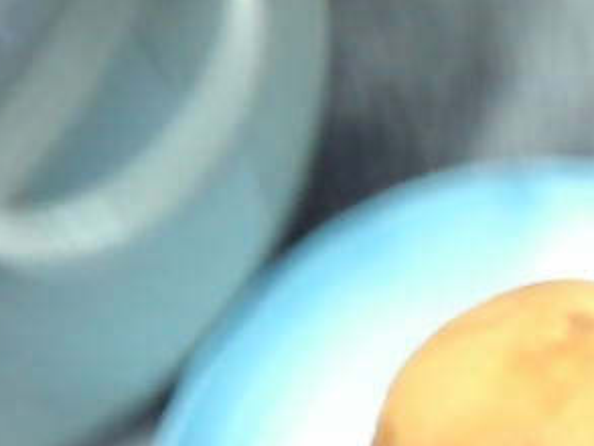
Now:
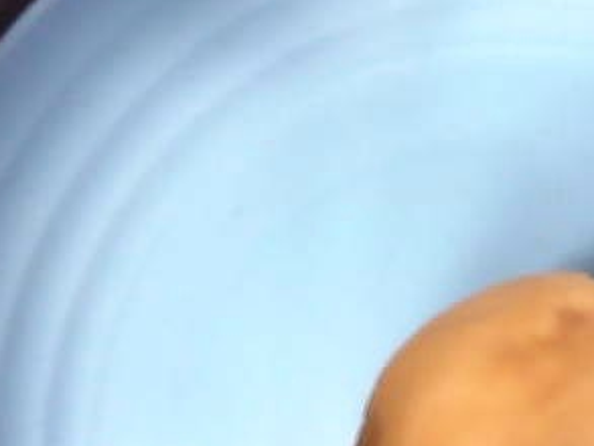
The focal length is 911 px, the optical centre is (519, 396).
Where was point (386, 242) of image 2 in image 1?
hidden
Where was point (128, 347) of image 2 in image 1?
out of view
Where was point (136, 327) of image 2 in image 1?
[320, 437]
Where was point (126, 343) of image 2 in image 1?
out of view
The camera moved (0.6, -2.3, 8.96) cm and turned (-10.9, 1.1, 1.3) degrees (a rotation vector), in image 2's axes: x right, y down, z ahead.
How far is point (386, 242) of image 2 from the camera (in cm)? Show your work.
Same point in image 1: hidden, so can't triangulate
Estimated depth: about 15.7 cm
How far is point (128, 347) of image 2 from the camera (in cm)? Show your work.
Same point in image 1: out of view, so can't triangulate
Estimated depth: about 15.8 cm
